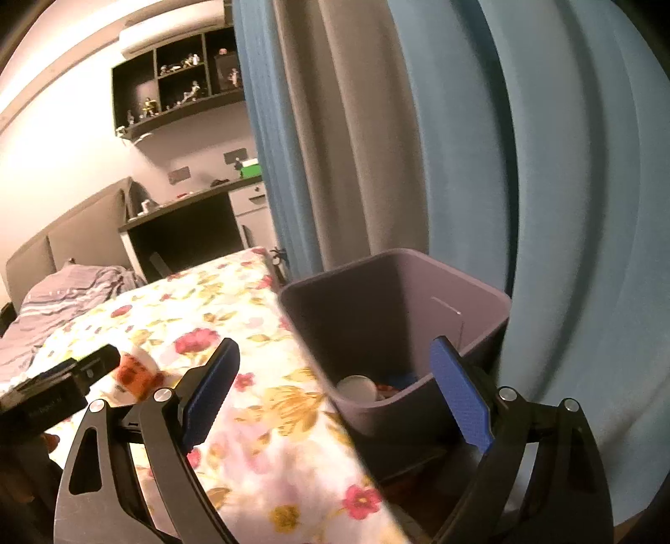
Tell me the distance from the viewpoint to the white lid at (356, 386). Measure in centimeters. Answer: roughly 27.8 centimeters
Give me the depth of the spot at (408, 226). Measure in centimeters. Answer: roughly 39.8 centimeters
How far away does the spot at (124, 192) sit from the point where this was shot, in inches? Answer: roughly 52.9 inches
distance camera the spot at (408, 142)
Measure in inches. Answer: roughly 13.0 inches
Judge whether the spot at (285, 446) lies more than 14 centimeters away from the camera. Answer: yes
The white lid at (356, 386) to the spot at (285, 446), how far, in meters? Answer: roughly 0.114 meters
